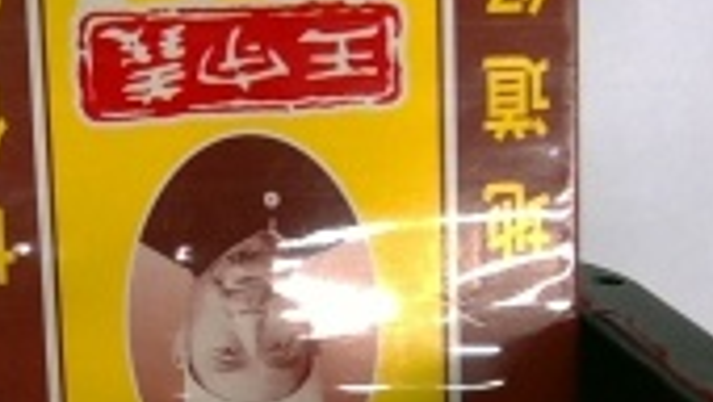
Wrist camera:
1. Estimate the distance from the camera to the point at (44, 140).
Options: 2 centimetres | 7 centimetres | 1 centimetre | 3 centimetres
7 centimetres
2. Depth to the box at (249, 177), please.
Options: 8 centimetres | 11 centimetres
8 centimetres
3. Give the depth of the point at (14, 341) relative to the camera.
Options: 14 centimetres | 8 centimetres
8 centimetres
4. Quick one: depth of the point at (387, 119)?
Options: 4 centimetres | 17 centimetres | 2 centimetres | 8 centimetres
8 centimetres
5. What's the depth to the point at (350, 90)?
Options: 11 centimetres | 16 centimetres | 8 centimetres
8 centimetres
